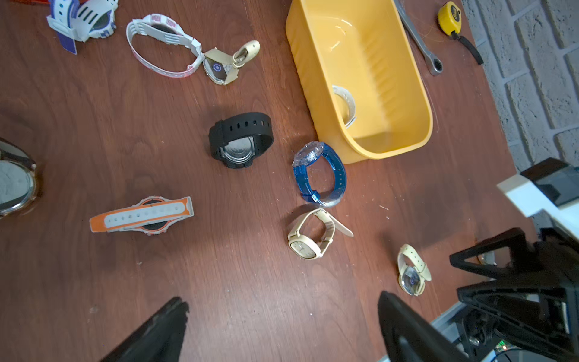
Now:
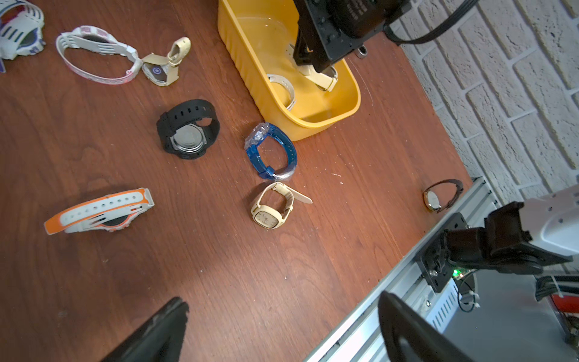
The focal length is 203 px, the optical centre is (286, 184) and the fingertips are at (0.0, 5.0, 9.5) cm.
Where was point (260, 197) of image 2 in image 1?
[300, 223]
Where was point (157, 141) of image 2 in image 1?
[206, 144]
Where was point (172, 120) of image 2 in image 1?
[227, 131]
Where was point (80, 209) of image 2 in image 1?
[124, 214]
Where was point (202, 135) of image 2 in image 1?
[251, 145]
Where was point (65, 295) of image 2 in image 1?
[98, 292]
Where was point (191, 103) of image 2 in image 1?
[250, 116]
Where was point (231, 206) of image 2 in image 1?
[268, 225]
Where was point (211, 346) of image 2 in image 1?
out of view
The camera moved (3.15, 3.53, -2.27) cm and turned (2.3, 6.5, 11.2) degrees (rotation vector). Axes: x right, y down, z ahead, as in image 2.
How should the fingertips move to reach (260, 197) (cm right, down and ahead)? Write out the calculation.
Same point in image 1: (300, 223)
Lens distortion: small
Corrected for the turn = (300, 223) rotated by (-2.3, -6.5, -11.2) degrees = (285, 230)
Parallax in y = 230 - 197 = 33 px
Pixels from centre = 230 - 184 = 46 px
Depth = (focal length · move down - pixels from centre · move ahead) / parallax = (203 · 3.53 - 46 · (-2.27)) / 33 = (716.59 - (-104.42)) / 33 = 821.01 / 33 = 24.9 cm
Right of the camera = (x - centre x) · depth / focal length = (260 - 286) · 24.9 / 203 = -3.2 cm
Down from the camera = (y - centre y) · depth / focal length = (197 - 184) · 24.9 / 203 = 1.6 cm
Offset = (right, down, depth) - fingertips = (-3.2, 1.6, 24.9) - (0.0, 5.0, 9.5) = (-3.2, -3.4, 15.4) cm
Would the fingertips close on that exact spot? no
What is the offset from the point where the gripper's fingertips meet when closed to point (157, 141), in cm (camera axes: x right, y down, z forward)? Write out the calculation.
Same point in image 1: (206, 144)
Lens distortion: small
Corrected for the turn = (206, 144) rotated by (-2.3, -6.5, -11.2) degrees = (173, 170)
Parallax in y = 170 - 141 = 29 px
Pixels from centre = 170 - 184 = -14 px
Depth = (focal length · move down - pixels from centre · move ahead) / parallax = (203 · 3.53 - (-14) · (-2.27)) / 29 = (716.59 - 31.78) / 29 = 684.81 / 29 = 23.6 cm
Right of the camera ≈ -14.9 cm
Down from the camera ≈ -4.7 cm
Offset = (right, down, depth) - fingertips = (-14.9, -4.7, 23.6) - (0.0, 5.0, 9.5) = (-14.9, -9.7, 14.1) cm
Would the fingertips close on that exact spot? no
